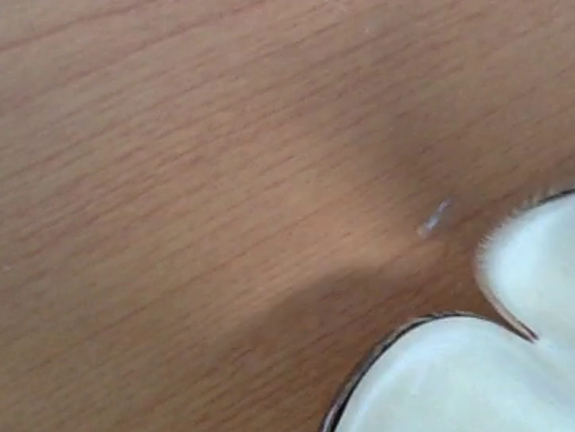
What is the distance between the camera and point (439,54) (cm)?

~14.1 cm

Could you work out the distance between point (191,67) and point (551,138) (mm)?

~82 mm

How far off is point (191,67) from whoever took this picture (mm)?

~133 mm

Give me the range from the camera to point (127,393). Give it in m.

~0.122 m

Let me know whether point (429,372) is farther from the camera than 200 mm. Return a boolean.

false

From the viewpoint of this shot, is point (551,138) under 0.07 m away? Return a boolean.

false

